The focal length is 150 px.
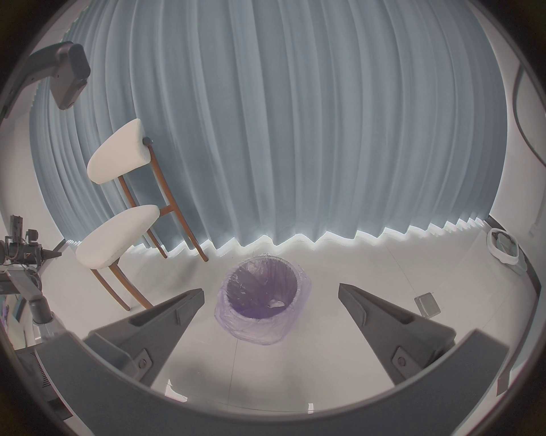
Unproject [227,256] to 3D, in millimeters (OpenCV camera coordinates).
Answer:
(-291, 240, 893)

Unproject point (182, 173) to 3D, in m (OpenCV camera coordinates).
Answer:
(-0.470, -0.232, 0.670)

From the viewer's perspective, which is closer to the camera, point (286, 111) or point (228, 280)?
point (228, 280)

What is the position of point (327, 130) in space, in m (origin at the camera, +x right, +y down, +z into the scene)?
(0.233, -0.376, 0.553)

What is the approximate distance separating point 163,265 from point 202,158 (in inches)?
30.42

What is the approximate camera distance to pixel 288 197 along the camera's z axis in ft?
2.500

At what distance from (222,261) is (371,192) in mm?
934

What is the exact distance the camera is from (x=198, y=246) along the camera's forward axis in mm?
810

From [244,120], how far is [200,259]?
84.8cm

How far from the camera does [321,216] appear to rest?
2.596ft

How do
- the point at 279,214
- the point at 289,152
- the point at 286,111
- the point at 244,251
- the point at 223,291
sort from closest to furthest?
the point at 223,291 < the point at 286,111 < the point at 289,152 < the point at 279,214 < the point at 244,251

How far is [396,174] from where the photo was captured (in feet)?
1.926

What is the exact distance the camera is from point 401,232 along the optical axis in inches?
31.64

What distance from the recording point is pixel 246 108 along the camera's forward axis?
1.819 ft

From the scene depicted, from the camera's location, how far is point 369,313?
6.1 cm

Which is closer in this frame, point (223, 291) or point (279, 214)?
point (223, 291)

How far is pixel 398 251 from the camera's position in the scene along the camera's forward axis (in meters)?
0.725

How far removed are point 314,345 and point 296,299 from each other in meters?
0.272

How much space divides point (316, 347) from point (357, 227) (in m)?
0.660

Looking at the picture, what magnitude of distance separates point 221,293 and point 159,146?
2.495ft

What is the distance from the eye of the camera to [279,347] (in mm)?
438

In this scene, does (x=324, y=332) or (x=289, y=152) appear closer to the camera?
(x=324, y=332)

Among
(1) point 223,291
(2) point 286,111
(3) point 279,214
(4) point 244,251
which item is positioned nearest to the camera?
(1) point 223,291
